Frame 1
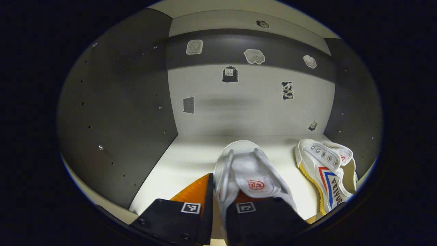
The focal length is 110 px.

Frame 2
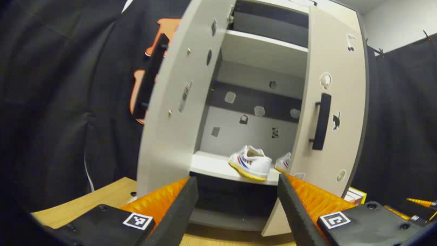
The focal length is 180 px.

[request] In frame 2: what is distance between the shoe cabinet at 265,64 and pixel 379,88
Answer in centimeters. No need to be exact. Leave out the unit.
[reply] 86
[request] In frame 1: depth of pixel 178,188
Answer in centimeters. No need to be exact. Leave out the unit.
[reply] 15
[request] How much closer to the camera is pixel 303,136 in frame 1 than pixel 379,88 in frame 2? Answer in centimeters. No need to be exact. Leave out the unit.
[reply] 44
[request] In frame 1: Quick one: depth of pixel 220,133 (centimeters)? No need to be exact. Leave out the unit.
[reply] 33
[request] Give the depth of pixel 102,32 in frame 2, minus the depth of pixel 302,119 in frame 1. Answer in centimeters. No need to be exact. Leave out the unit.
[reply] 60
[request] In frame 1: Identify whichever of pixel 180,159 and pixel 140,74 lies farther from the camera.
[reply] pixel 180,159
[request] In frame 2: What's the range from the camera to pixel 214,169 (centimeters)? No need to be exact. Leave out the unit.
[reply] 50
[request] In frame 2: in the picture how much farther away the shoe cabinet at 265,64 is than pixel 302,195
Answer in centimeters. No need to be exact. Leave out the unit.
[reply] 57
